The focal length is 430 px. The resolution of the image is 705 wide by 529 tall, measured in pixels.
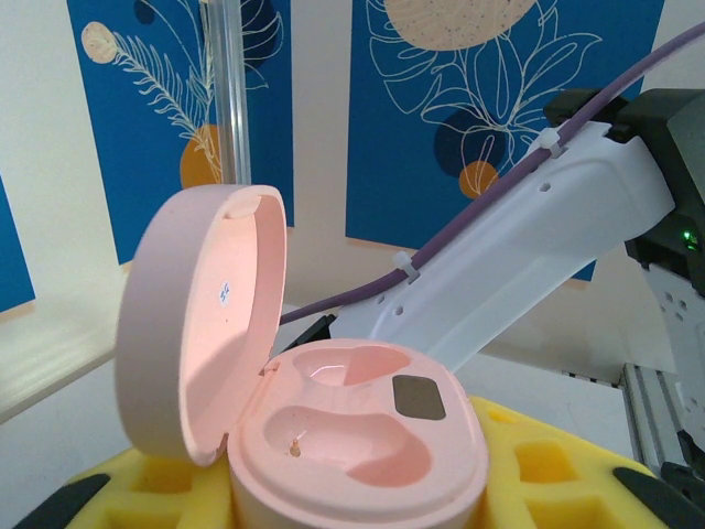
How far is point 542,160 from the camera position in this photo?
0.218 meters

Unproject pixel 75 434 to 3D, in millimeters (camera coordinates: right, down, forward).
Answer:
(-331, 205, 511)

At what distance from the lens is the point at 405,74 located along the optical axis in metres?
0.674

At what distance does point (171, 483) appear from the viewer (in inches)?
2.62

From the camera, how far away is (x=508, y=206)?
213mm

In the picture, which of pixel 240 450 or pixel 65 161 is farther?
pixel 65 161

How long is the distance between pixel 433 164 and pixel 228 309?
655 mm

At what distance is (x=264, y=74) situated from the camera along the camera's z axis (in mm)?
771

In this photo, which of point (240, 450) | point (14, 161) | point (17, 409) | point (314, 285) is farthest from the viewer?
point (314, 285)

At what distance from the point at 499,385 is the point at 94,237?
2.031 ft

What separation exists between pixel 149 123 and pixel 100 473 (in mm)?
709

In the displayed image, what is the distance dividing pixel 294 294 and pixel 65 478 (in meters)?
0.520

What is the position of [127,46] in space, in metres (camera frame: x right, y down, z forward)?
(-0.322, -0.306, 0.609)

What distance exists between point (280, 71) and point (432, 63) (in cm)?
27.1

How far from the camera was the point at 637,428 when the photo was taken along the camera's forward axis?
548 millimetres

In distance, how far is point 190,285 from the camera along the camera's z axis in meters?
0.052

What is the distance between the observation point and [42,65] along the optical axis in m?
0.515

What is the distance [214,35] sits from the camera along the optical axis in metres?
0.748

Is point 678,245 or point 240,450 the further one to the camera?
point 678,245

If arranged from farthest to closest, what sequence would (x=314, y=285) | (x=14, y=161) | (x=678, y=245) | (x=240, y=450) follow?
1. (x=314, y=285)
2. (x=14, y=161)
3. (x=678, y=245)
4. (x=240, y=450)

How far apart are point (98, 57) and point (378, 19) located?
0.403 m

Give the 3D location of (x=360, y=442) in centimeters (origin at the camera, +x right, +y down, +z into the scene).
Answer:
(0.1, 2.9, 7.0)

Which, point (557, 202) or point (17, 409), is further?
point (17, 409)
